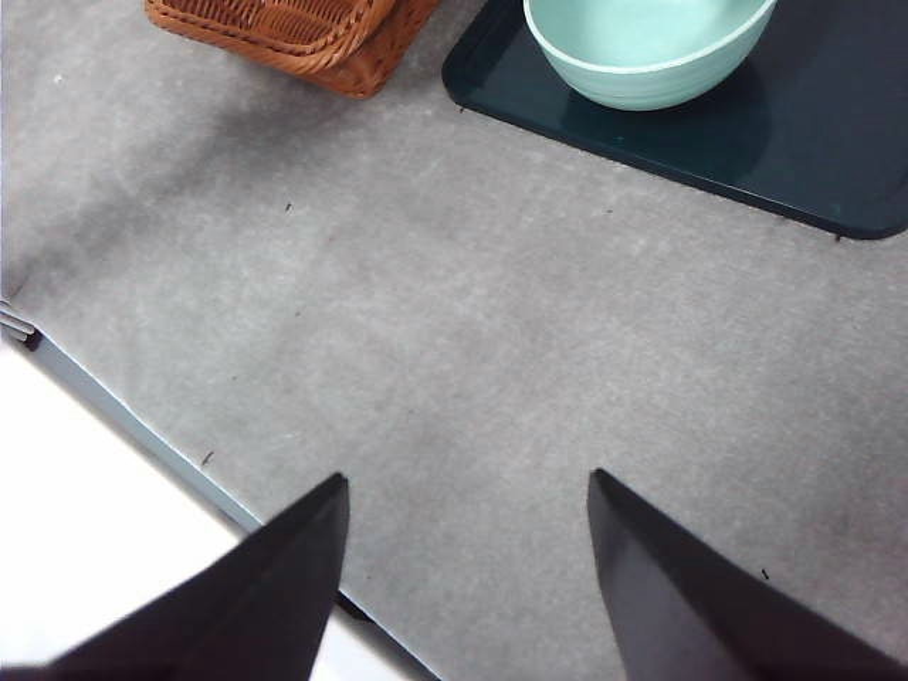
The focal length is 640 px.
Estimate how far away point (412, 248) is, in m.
0.358
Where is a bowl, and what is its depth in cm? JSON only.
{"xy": [644, 50], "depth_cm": 35.3}
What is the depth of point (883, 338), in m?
0.266
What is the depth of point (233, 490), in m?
0.335
